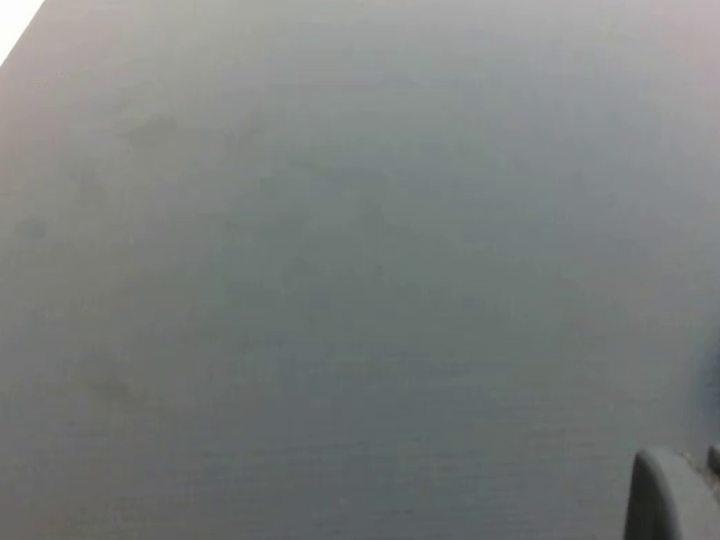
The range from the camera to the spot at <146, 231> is 30.3 cm.
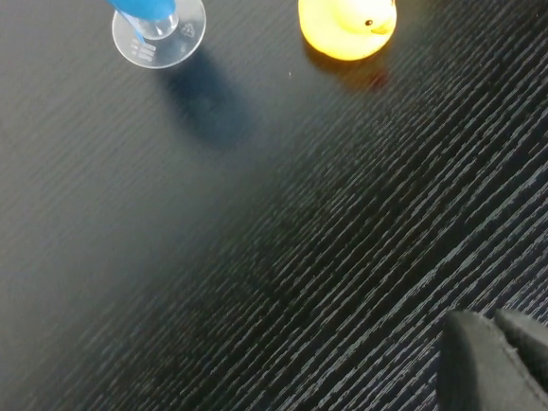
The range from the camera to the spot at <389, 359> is 26.6 cm.
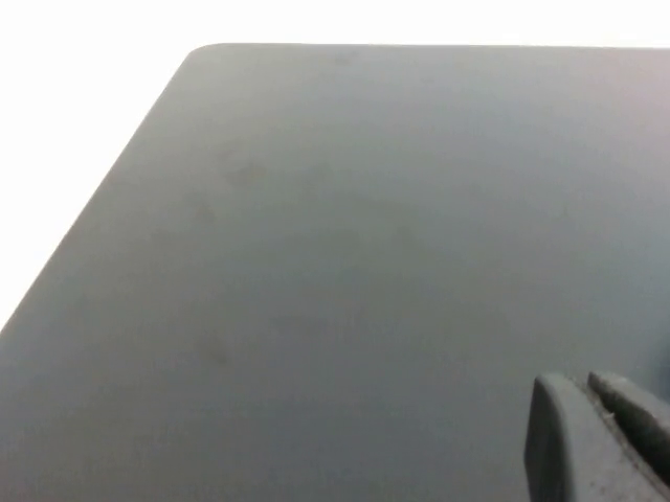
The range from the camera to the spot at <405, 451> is 21.4 cm.
